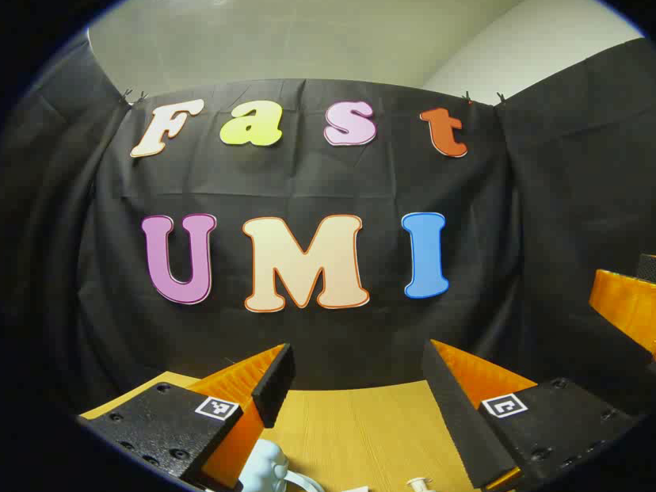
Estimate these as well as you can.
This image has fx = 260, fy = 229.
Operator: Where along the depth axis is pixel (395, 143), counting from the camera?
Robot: I'd say 0.771 m.
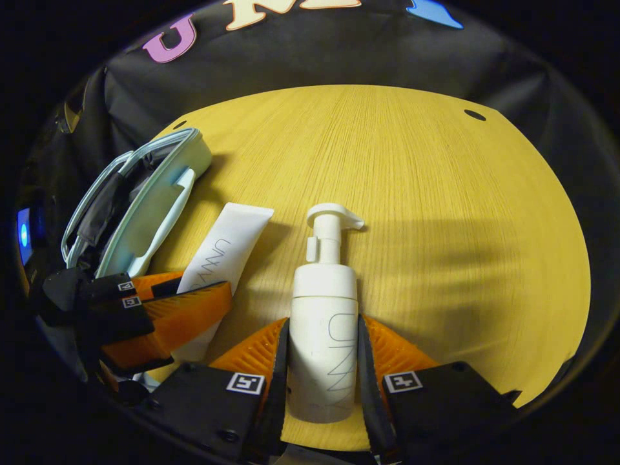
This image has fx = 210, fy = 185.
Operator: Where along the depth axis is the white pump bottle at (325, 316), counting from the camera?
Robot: I'd say 0.114 m.
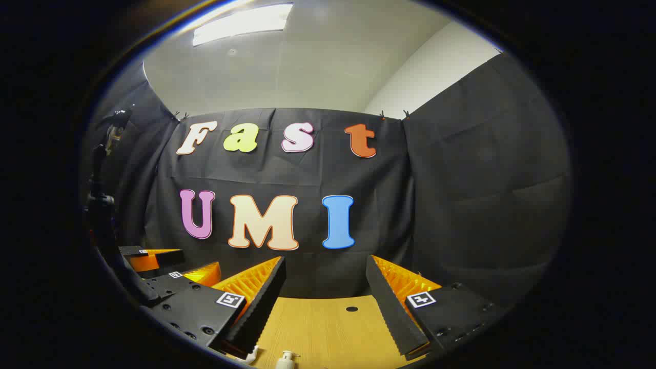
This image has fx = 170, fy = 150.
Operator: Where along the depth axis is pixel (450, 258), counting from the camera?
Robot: I'd say 0.563 m.
